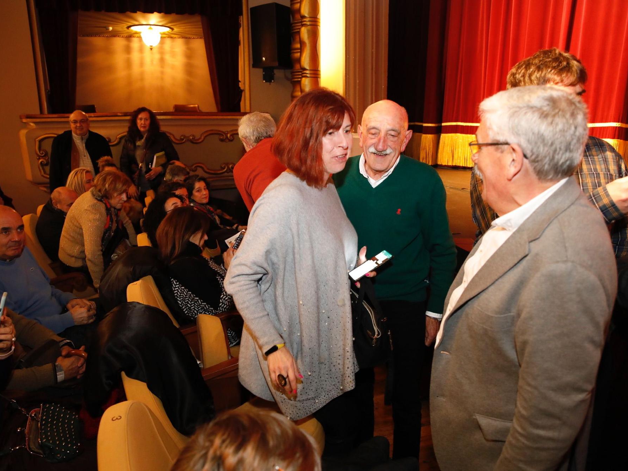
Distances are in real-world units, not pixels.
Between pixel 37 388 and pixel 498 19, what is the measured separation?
20.7 feet

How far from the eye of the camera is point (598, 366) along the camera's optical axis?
2.92 ft

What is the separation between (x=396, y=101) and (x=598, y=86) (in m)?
3.12

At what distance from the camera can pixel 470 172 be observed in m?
6.59

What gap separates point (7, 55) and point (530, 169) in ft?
23.4

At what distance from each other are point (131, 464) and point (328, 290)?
2.36 feet

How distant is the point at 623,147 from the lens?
15.4ft

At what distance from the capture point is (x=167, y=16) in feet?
29.5

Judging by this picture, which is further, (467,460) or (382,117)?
(382,117)

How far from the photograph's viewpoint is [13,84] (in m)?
6.06

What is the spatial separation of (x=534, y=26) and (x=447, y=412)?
5.63 metres

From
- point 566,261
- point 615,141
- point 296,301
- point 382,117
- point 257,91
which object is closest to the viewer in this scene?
point 566,261

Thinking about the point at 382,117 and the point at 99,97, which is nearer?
the point at 382,117

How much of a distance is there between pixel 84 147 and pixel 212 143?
212cm

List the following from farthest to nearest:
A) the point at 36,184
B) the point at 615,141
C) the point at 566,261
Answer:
the point at 36,184, the point at 615,141, the point at 566,261

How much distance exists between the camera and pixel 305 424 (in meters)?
1.70

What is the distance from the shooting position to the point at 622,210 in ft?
4.39

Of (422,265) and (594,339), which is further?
(422,265)

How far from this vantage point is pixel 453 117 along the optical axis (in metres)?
6.56

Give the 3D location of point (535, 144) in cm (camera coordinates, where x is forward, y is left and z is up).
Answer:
(90, -43, 18)

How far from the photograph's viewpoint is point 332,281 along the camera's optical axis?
4.68ft

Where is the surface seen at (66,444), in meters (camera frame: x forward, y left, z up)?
(1.37, 0.76, -0.64)

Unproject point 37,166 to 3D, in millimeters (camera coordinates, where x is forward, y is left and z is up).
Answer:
(5944, 3654, 917)
